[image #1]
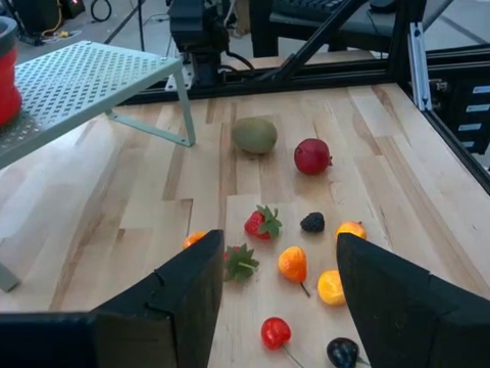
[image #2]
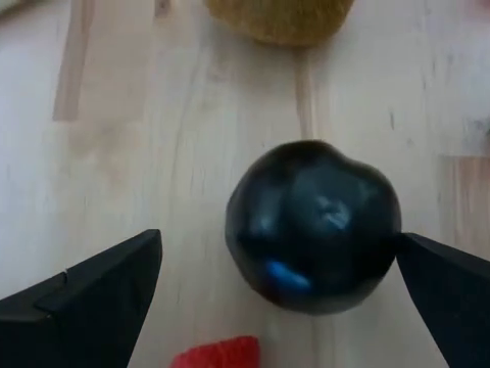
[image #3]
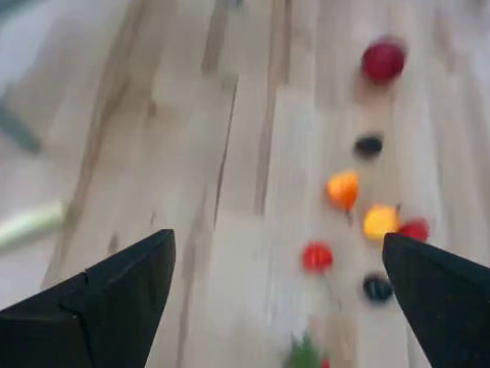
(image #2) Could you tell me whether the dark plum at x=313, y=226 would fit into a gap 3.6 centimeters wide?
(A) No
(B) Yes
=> (A) No
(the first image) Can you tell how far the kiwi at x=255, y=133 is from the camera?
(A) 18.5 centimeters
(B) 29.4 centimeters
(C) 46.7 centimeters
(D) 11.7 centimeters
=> (C) 46.7 centimeters
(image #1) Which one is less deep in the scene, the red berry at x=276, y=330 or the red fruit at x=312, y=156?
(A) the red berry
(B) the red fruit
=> (A) the red berry
